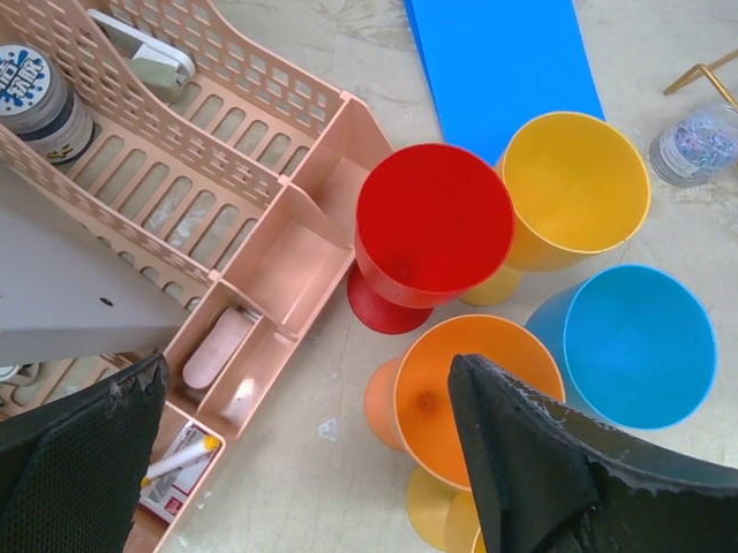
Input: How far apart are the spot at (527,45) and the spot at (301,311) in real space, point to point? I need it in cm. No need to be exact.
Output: ~34 centimetres
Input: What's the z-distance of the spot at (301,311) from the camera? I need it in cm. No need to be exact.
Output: ~37 centimetres
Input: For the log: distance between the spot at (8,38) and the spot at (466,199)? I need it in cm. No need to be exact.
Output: ~37 centimetres
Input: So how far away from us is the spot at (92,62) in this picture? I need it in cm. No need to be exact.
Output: ~33 centimetres
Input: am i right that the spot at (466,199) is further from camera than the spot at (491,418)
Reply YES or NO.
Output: YES
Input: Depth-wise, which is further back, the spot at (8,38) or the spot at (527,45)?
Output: the spot at (527,45)
